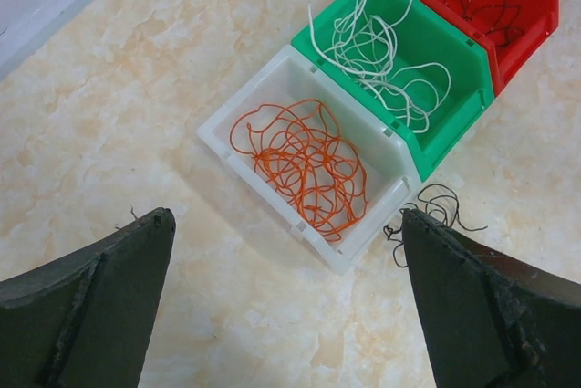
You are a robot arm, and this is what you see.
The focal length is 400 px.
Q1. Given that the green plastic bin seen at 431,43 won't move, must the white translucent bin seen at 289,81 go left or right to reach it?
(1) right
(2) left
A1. 1

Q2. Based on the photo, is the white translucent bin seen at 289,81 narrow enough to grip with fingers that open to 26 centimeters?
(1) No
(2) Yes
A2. 2

